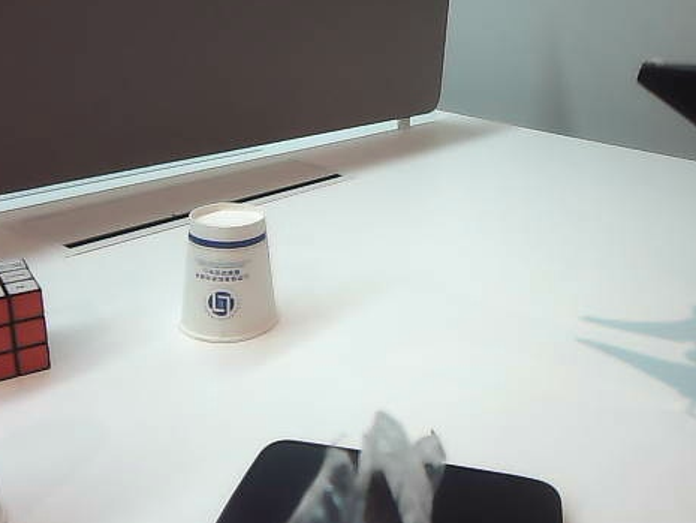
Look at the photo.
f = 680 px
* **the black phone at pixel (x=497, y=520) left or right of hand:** Right.
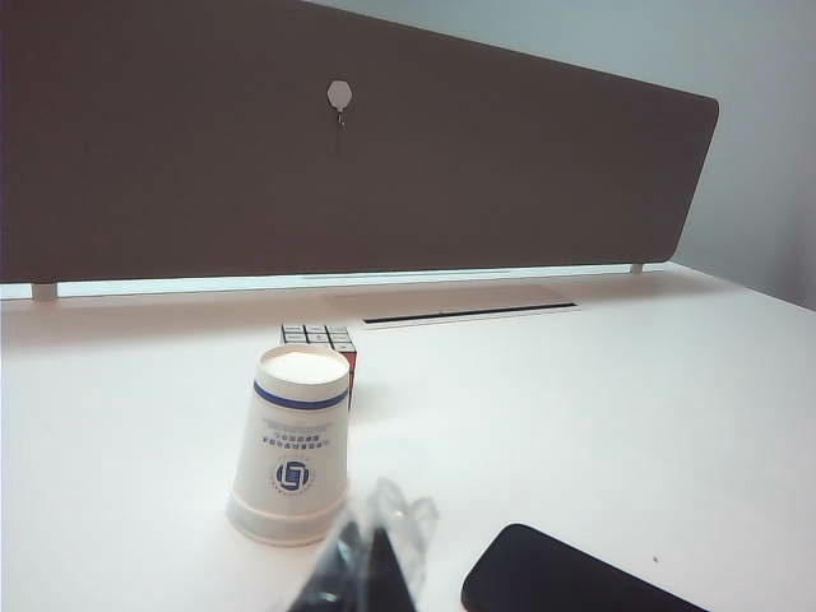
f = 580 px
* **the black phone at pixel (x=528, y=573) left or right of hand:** Right.
